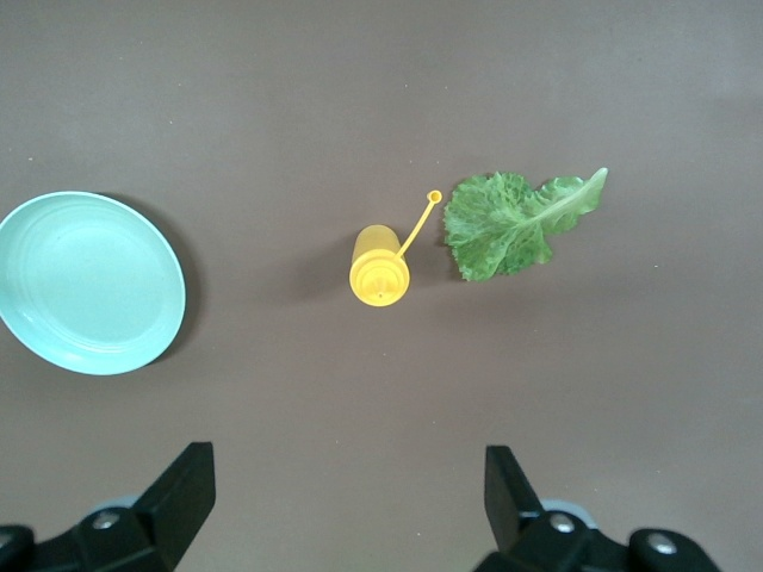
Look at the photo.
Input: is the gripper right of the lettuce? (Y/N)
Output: N
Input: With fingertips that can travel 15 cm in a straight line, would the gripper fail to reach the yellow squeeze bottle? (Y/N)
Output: Y
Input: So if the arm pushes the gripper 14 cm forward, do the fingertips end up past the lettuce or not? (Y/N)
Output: N
